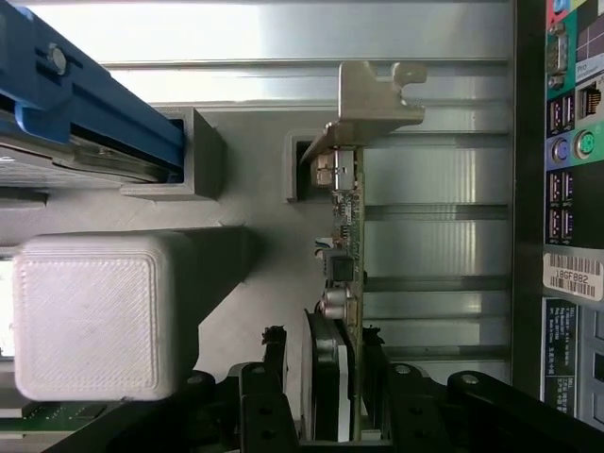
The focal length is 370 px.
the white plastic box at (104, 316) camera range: 60 millimeters
